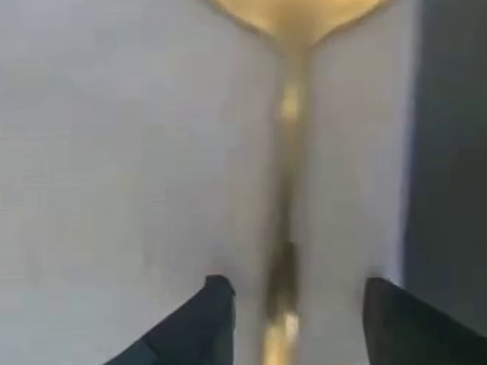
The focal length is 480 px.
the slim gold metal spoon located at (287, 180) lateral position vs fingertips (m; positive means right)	-0.005
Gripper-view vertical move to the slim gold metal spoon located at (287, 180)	up
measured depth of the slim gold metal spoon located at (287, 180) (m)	0.101
